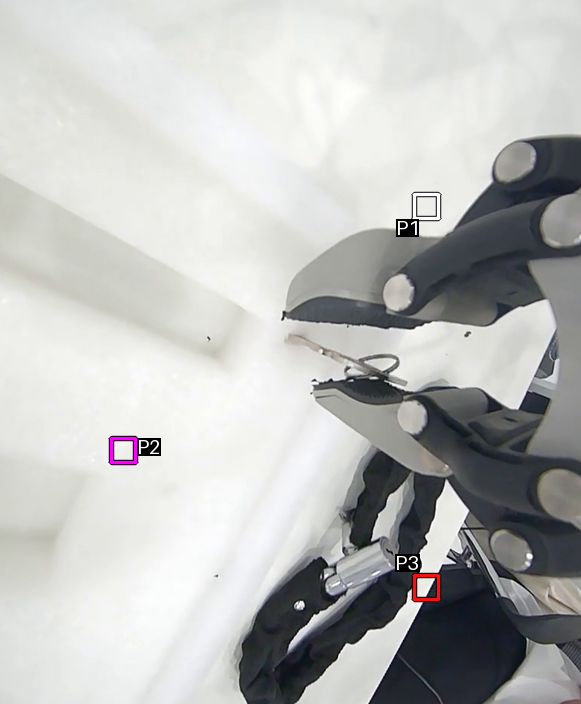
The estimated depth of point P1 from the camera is 195 millimeters.
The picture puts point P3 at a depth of 339 millimeters.
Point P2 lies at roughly 124 millimeters from the camera.
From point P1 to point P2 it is 188 millimeters.
